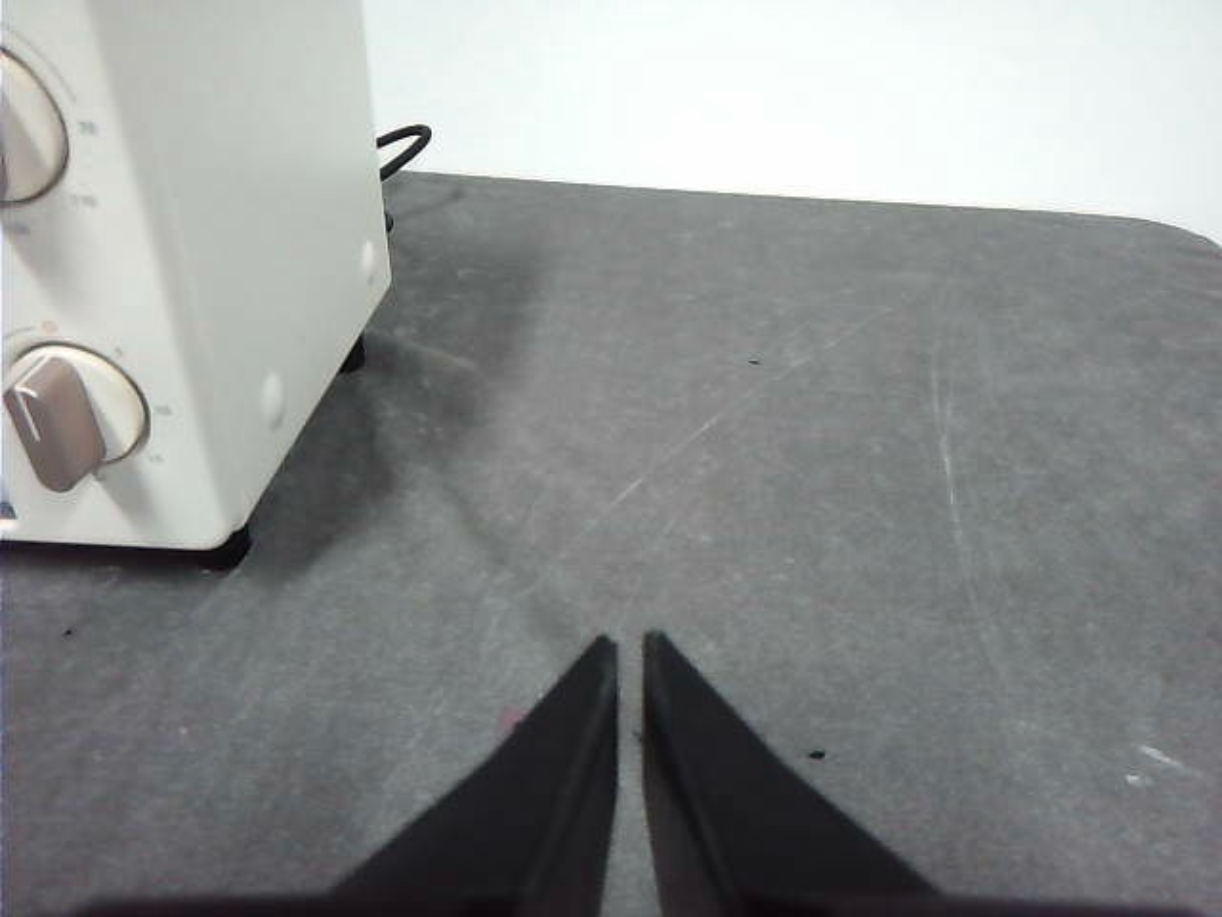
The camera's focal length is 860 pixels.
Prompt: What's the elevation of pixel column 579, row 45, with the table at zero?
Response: approximately 3.9 in

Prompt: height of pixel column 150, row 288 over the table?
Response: approximately 4.5 in

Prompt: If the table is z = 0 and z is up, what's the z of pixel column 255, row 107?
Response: approximately 5.6 in

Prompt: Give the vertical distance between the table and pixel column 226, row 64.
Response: approximately 6.2 in

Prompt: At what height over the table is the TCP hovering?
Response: approximately 4.6 in

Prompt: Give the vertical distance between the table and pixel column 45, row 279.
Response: approximately 4.5 in

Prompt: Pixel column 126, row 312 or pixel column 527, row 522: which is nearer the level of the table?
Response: pixel column 527, row 522

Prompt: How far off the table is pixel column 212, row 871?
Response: approximately 0.0 in

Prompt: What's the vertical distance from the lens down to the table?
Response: approximately 8.3 in

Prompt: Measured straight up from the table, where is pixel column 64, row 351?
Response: approximately 3.8 in

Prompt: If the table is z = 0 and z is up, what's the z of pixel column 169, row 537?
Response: approximately 1.2 in

